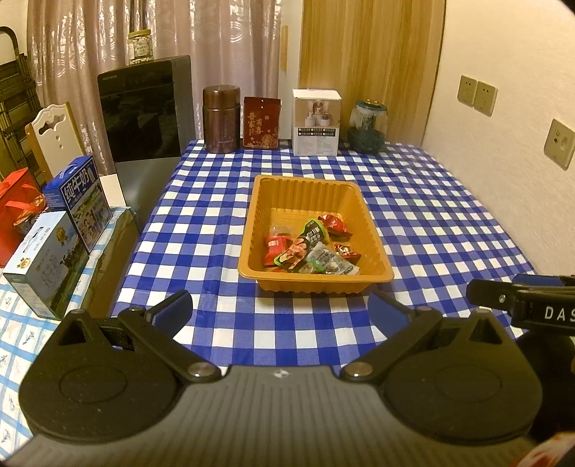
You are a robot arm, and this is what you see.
Any idea how far the orange plastic tray located at (x=273, y=201) is from the brown canister located at (x=221, y=119)?

13.0 in.

How far from the camera would you say the red box is?

29.0 in.

What's the red box's width?

4.2 in.

Estimate the true distance between the red box located at (x=261, y=123) and the white carton located at (x=315, y=122).

6.1 in.

